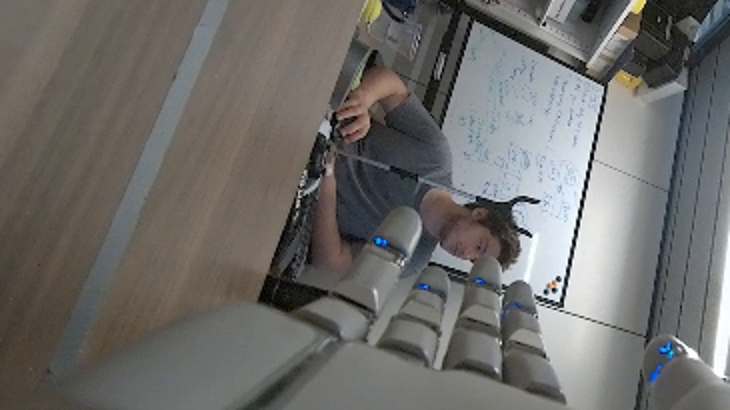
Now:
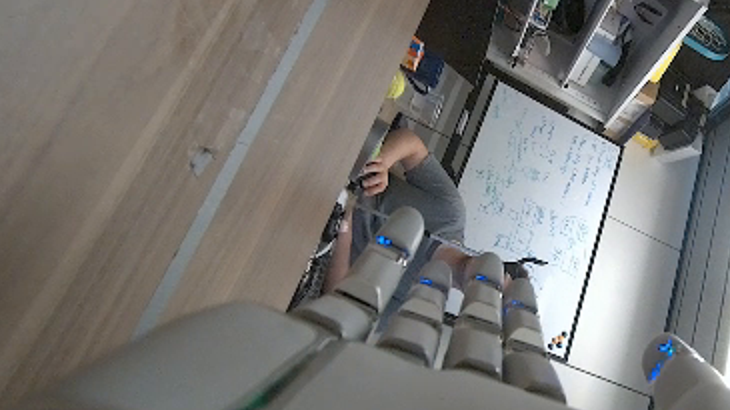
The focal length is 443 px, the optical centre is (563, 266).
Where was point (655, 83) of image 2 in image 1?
[637, 14]
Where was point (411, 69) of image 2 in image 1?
out of view
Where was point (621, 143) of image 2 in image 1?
[604, 82]
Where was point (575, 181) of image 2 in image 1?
[560, 123]
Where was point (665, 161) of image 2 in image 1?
[649, 99]
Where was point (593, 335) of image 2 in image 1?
[586, 278]
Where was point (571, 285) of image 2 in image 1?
[562, 230]
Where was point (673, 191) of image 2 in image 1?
[658, 130]
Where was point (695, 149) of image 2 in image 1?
[679, 84]
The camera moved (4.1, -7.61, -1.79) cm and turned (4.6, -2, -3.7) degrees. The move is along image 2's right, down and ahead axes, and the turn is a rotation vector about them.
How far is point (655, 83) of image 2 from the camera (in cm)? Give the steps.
In image 1: (637, 14)
Lens distortion: small, but non-square pixels can throw off triangulation
Estimated depth: about 242.1 cm
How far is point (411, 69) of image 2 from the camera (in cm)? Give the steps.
In image 1: out of view, so can't triangulate
Estimated depth: about 112.3 cm
